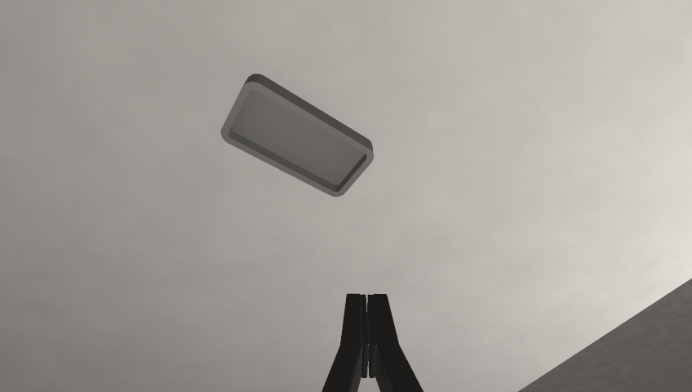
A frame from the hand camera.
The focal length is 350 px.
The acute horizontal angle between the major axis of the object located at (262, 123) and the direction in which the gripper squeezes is 34 degrees.
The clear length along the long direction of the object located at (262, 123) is 83mm.
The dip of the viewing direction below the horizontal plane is 51 degrees.
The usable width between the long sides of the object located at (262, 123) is 38mm.
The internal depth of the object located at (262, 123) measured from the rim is 8mm.
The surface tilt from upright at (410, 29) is 90 degrees.
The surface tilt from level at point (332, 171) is 0 degrees.
